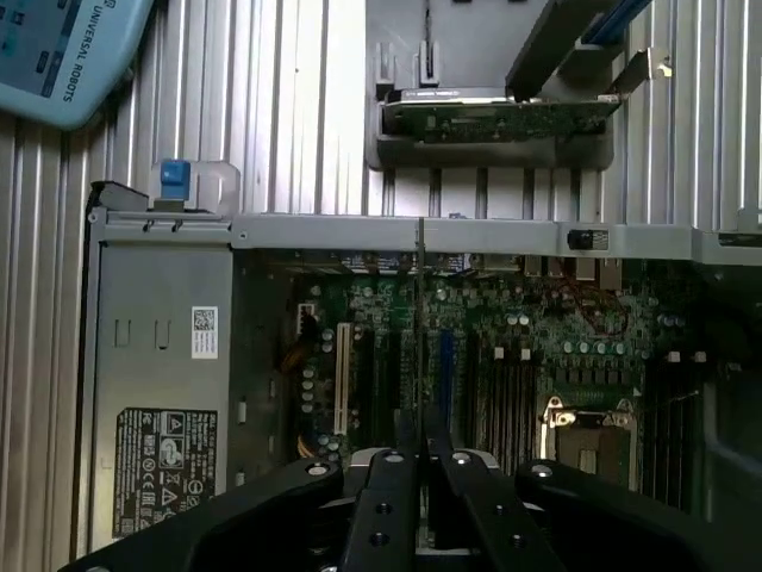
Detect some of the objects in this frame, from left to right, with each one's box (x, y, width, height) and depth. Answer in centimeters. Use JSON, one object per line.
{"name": "open metal computer case", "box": [76, 0, 686, 554], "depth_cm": 23.0}
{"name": "green computer motherboard", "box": [289, 260, 413, 229], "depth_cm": 37.2}

